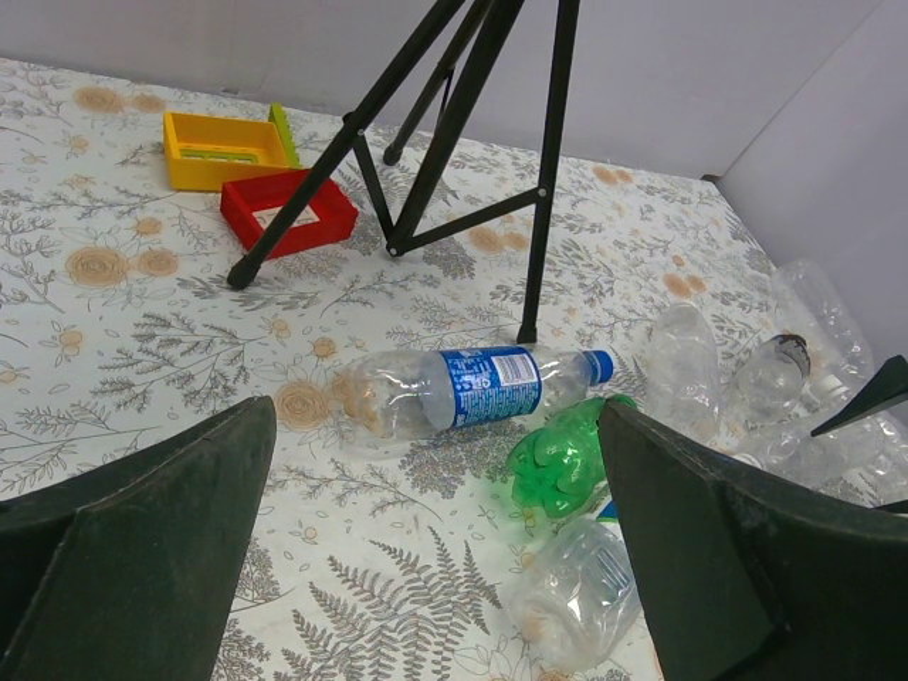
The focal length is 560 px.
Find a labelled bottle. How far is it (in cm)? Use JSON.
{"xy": [405, 393], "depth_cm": 40.3}
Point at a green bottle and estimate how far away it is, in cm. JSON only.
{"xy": [556, 464], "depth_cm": 37.7}
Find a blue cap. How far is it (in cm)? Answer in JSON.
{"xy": [600, 361], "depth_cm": 47.8}
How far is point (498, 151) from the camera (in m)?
0.710
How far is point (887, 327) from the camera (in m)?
0.732
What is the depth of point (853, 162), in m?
0.761
